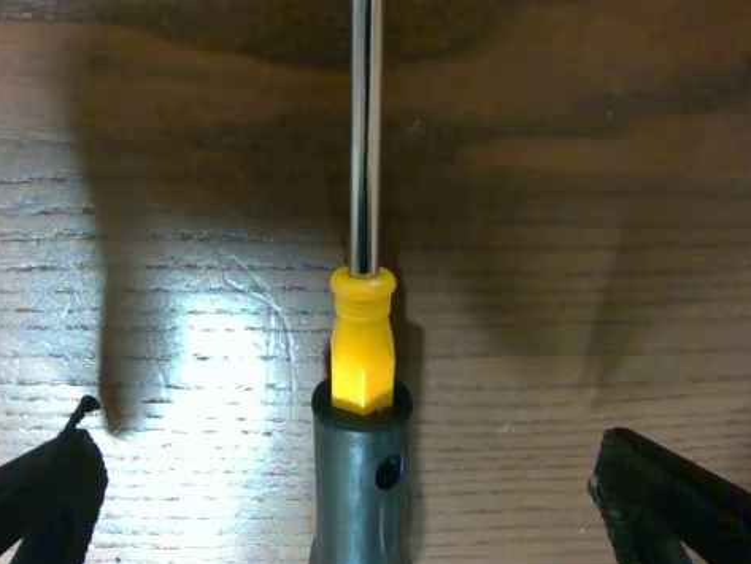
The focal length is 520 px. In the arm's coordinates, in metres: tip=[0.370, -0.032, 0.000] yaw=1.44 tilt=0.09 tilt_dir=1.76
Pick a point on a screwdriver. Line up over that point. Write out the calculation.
Screwdriver: pixel (361, 404)
Going straight down, the gripper lands at: (343, 472)
Offset right in the picture ~ 0.002 m
Offset up in the picture ~ 0.017 m
Picture right, in the arm's axes = (cos(yaw), sin(yaw)) = (cos(1.44), sin(1.44)) = (0.130, 0.991)
Picture up, in the arm's axes = (-sin(yaw), cos(yaw)) = (-0.991, 0.130)
Move = offset right * picture right + offset up * picture up = 0.002 * (0.130, 0.991) + 0.017 * (-0.991, 0.130) = (-0.017, 0.004) m
Goal = tip + move = (0.370, -0.032) + (-0.017, 0.004) = (0.353, -0.028) m
Length of the move = sqrt((-0.017)**2 + 0.004**2) = 0.017 m
Already lined up (within 0.02 m)? 0.017 < 0.02, so yes
